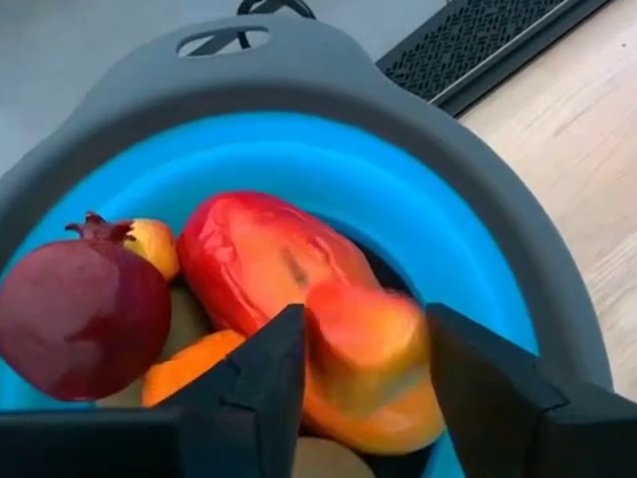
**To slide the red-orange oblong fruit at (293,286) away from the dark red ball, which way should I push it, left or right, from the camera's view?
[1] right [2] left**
[1] right

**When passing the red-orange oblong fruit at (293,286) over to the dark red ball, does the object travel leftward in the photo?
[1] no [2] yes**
[2] yes

